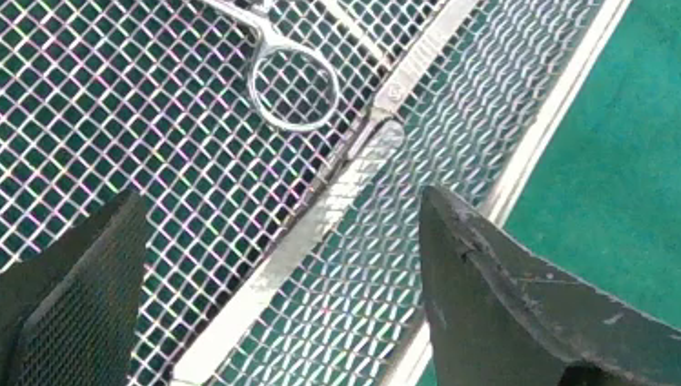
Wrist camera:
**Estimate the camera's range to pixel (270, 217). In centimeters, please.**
23.7

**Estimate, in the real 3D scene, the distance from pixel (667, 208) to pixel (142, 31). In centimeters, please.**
22.4

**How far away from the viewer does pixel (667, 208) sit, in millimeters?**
330

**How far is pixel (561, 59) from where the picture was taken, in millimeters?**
227

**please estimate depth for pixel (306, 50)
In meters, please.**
0.244

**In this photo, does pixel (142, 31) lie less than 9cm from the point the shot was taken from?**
No.

